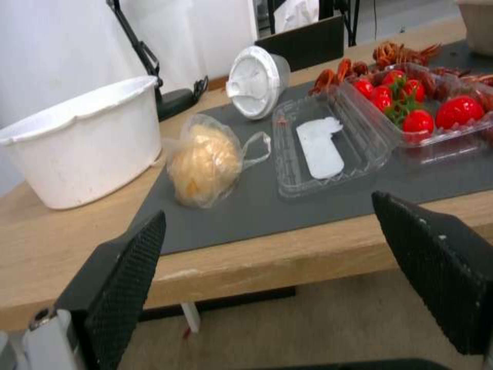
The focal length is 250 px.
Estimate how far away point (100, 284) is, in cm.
7.3
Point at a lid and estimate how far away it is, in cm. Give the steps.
Location: (254, 84)
Endpoints: (230, 73), (279, 91)
Size in pixels = sqrt((279 - 230)^2 + (91 - 73)^2) = 52 px
True size ≈ 8.8 cm
Distance from the camera = focal length * true size / size in pixels = 250 * 8.8 / 52 = 42.3 cm
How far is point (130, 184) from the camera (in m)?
0.378
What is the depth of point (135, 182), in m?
0.377
